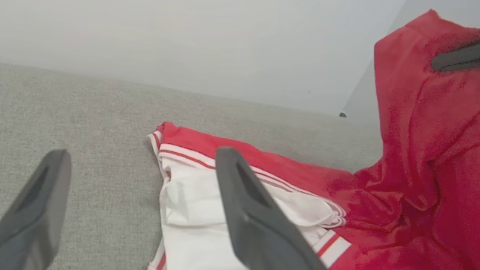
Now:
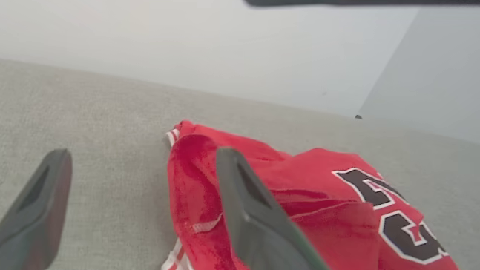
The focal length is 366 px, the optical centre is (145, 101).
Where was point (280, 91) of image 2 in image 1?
[265, 90]
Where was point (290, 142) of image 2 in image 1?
[274, 142]
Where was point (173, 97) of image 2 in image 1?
[155, 98]
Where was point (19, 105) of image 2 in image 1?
out of view
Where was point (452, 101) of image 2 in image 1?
hidden
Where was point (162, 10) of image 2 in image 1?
[145, 8]
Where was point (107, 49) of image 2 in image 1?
[90, 49]
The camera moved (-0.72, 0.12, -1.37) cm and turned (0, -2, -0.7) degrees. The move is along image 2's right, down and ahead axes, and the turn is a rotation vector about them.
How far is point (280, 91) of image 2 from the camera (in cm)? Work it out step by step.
Same point in image 1: (265, 90)
Lens distortion: small
Without the rotation = (265, 90) rotated by (0, 2, 0.7) degrees = (279, 91)
Disparity in x = 279 - 280 = -1 px, too small to triangulate
Estimated depth: about 79.0 cm
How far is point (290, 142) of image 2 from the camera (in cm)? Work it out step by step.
Same point in image 1: (274, 142)
Lens distortion: small
Without the rotation = (274, 142) rotated by (0, 2, 0.7) degrees = (288, 144)
Disparity in x = 288 - 290 = -2 px, too small to triangulate
Estimated depth: about 41.0 cm
